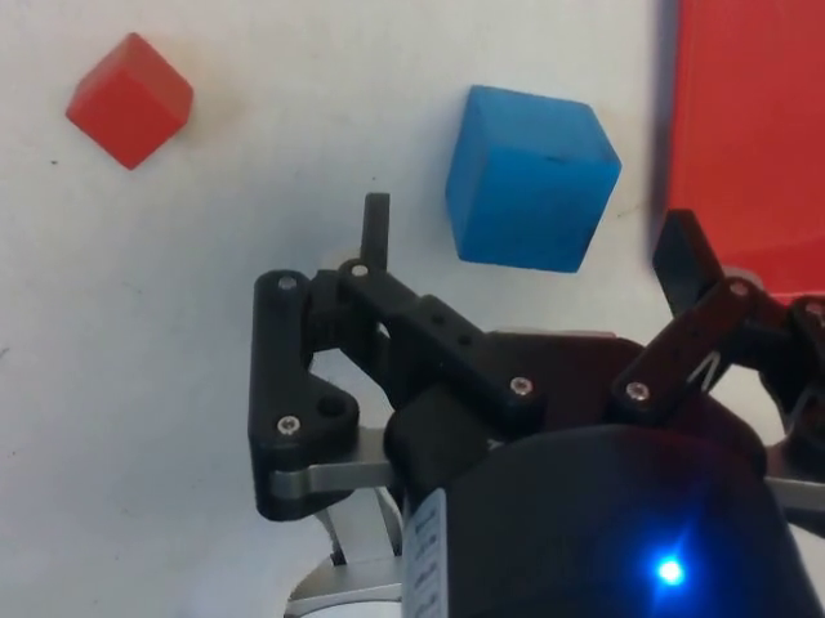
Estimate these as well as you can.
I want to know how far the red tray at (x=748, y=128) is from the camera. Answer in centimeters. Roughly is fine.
32 cm
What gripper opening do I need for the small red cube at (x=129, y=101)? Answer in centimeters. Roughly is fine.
4 cm
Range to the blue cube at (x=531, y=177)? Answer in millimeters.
271 mm
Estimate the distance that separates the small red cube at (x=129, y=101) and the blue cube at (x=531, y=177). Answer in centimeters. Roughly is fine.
14 cm
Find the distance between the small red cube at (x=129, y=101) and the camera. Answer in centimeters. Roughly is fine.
27 cm
